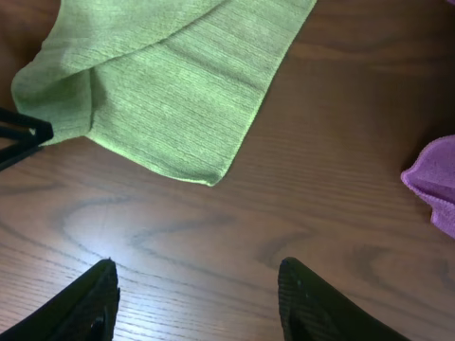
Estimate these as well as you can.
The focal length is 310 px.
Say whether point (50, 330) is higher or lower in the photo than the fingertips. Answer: lower
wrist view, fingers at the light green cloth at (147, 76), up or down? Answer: up
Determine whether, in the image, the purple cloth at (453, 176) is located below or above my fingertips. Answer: above
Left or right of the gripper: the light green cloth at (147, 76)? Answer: left
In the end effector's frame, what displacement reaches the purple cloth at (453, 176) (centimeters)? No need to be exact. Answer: 24 centimeters to the right, 5 centimeters down, 18 centimeters forward
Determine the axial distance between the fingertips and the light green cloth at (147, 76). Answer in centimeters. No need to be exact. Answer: about 28 centimeters
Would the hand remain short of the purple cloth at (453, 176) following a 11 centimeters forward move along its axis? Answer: yes
